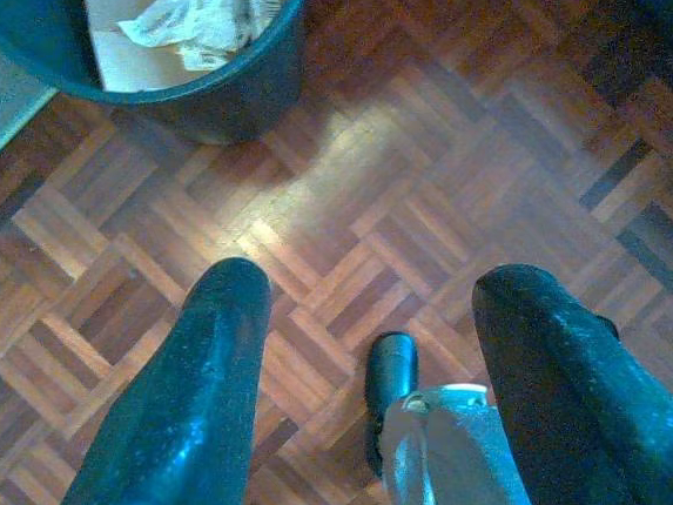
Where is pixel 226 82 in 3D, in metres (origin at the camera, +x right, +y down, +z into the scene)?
(-0.092, -0.141, 0.396)

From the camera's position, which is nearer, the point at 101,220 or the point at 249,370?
the point at 249,370

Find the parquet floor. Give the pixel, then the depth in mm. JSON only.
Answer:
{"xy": [347, 156], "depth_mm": 662}

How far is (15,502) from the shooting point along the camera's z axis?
64.8 centimetres

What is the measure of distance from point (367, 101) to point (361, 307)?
0.937ft

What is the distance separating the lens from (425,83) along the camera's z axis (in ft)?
2.16

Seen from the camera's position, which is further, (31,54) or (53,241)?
(53,241)

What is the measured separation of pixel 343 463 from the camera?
0.65 m

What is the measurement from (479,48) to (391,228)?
0.28 m

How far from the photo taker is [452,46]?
0.66 metres

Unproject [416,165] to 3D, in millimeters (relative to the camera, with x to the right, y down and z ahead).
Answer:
(111, -121, 659)

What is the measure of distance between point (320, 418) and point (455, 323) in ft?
0.75

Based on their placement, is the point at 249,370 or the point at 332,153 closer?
the point at 249,370

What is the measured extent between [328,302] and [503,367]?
57.0 cm

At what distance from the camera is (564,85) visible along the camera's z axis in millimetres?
657

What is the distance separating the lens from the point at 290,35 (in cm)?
42.4

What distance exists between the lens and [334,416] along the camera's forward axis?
65.1cm

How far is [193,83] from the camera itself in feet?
1.25
